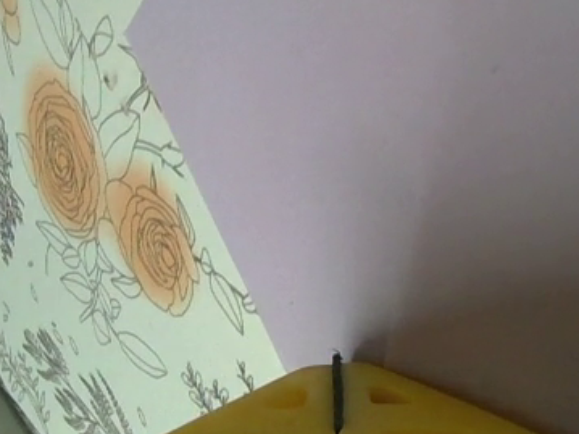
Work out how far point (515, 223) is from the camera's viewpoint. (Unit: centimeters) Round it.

7 centimeters

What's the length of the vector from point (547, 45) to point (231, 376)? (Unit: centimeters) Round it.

9 centimeters

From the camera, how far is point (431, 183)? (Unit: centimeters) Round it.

8 centimeters

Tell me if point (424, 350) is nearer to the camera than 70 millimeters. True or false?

false

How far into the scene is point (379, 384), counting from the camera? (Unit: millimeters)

85 millimeters

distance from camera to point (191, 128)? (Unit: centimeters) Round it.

11 centimeters

